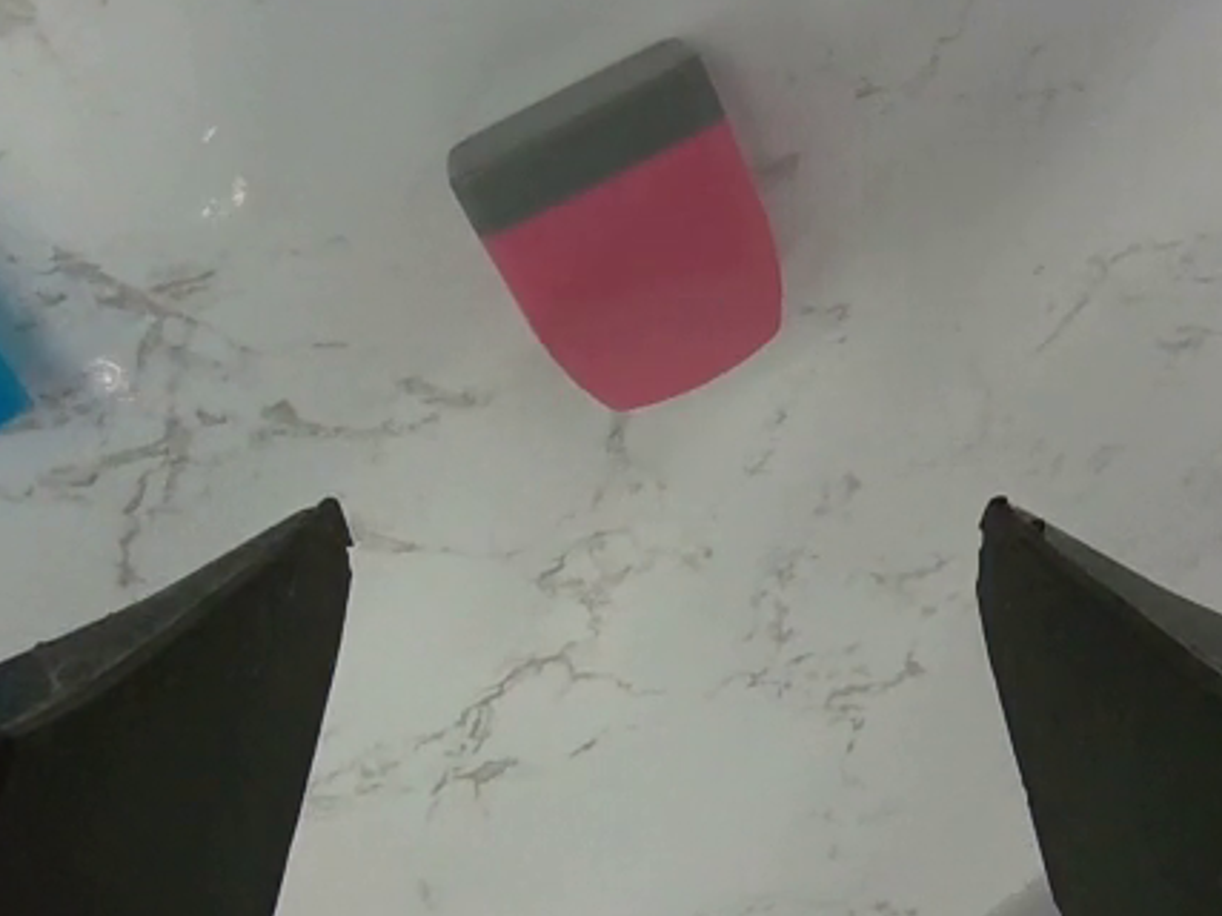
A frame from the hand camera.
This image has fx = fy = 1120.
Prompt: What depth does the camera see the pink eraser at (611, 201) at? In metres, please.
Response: Estimated at 0.175 metres.

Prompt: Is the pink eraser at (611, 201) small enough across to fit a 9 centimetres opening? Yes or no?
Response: Yes.

